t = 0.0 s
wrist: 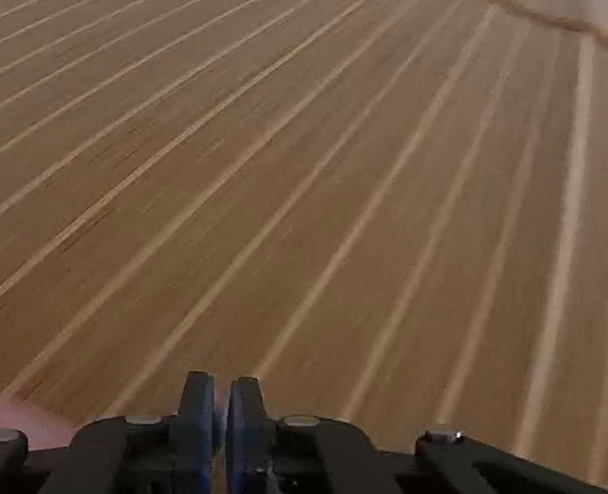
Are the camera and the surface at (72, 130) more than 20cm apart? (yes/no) yes
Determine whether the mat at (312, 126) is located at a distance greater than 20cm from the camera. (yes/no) yes
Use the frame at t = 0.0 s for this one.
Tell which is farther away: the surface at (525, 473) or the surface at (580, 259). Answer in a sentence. The surface at (580, 259) is farther.
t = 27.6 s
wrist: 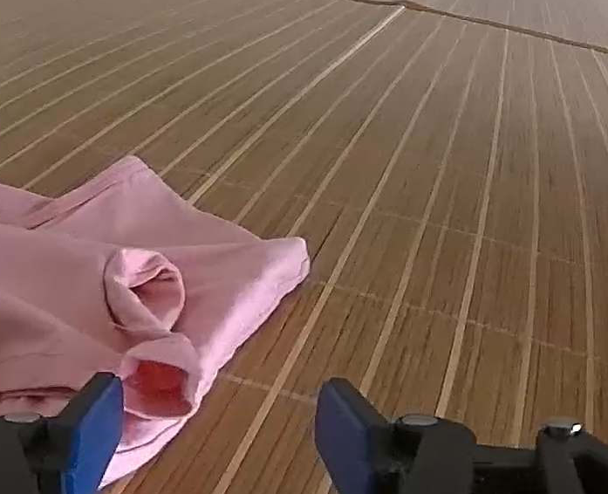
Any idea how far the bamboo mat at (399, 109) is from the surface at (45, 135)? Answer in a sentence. It's about 24.8cm.
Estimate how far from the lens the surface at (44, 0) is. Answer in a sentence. That's 71.6cm.
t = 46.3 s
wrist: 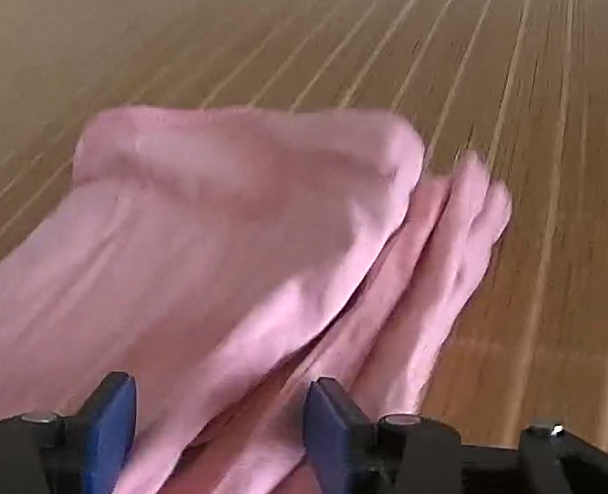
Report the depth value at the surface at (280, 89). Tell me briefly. 37.9cm.
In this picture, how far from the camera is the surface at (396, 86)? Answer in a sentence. It's 35.1cm away.
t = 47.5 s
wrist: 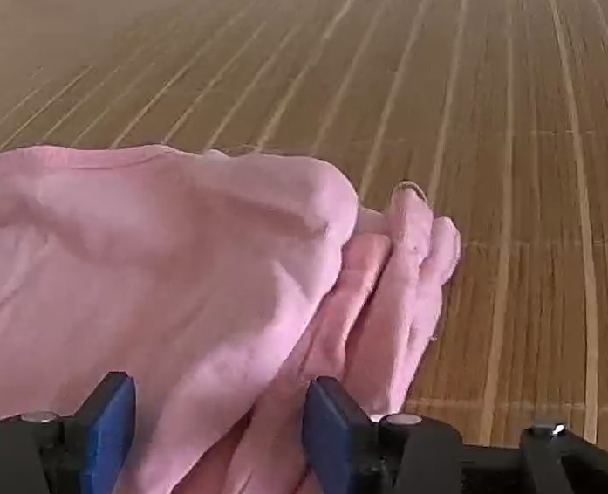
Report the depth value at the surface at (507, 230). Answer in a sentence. It's about 22.9cm away.
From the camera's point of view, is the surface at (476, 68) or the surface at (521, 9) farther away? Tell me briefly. The surface at (521, 9), I'd say.
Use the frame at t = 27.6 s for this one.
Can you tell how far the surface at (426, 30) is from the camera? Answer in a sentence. I'd say 70.3cm.
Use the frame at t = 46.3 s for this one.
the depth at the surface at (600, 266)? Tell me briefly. 21.6cm.
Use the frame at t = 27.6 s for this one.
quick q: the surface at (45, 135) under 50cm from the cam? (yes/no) yes
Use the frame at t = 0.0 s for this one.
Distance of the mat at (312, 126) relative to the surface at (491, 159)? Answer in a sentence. They're about 9.7cm apart.
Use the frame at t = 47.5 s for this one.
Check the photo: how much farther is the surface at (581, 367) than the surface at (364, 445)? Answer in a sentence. The gap is 7.8cm.
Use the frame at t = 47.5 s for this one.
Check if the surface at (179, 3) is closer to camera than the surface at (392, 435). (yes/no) no
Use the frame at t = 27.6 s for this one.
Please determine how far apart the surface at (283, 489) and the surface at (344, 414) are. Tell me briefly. Roughly 9.9cm.
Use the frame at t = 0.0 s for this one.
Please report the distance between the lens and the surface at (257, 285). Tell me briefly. Close to 23.9cm.
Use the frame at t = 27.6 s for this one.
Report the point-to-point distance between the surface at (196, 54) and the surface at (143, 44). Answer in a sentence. It's about 5.7cm.
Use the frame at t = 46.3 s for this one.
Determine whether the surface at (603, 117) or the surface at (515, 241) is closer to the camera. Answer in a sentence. The surface at (515, 241) sits closer.
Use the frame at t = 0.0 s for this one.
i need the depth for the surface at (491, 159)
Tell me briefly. Depth: 33.4cm.
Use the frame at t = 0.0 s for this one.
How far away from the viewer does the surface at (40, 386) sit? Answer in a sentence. It's 19.0cm away.
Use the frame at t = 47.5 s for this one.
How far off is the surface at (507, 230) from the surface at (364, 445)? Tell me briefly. 15.0cm or so.
